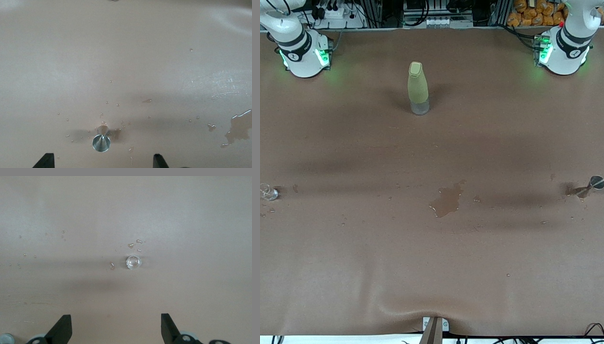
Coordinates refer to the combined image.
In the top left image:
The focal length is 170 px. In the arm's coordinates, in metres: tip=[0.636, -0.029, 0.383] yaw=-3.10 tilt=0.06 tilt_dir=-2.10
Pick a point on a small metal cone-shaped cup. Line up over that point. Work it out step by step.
Small metal cone-shaped cup: pixel (100, 142)
Where the gripper would land: (107, 114)
Gap right in the picture ≈ -0.020 m
Gap up in the picture ≈ -0.062 m
Picture right, in the arm's axes = (cos(yaw), sin(yaw)) = (cos(-3.10), sin(-3.10)) = (-0.999, -0.042)
Picture up, in the arm's axes = (-sin(yaw), cos(yaw)) = (0.042, -0.999)
Move = gap right × picture right + gap up × picture up = -0.020 × (-0.999, -0.042) + (-0.062) × (0.042, -0.999) = (0.017, 0.063) m
Target = tip + move = (0.636, -0.029) + (0.017, 0.063) = (0.653, 0.034) m
Length of the move = √(0.017² + 0.063²) = 0.065 m
Already lined up (within 0.02 m)? 0.065 ≥ 0.02, so no
